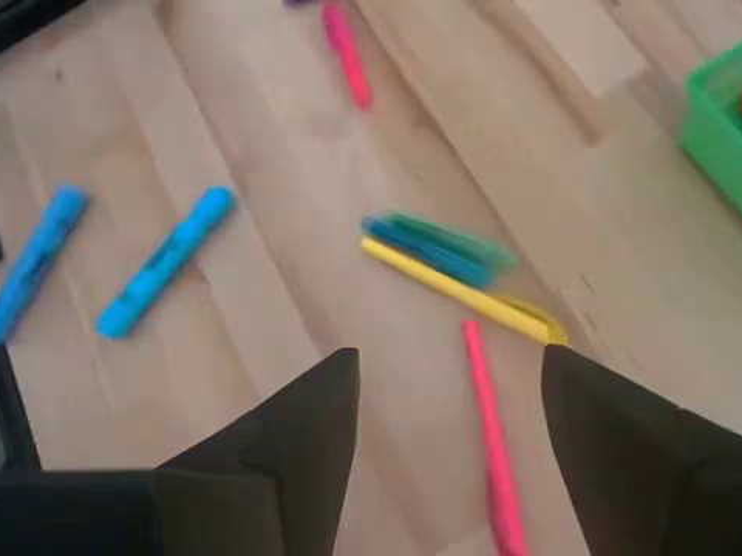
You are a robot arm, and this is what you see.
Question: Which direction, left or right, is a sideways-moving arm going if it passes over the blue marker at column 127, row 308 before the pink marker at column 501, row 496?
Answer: right

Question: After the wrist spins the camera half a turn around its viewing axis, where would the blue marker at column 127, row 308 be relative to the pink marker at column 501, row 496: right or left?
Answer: right

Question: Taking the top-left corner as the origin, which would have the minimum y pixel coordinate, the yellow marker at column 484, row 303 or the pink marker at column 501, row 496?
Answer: the yellow marker

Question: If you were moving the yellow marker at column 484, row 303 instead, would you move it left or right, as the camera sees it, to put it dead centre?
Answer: left

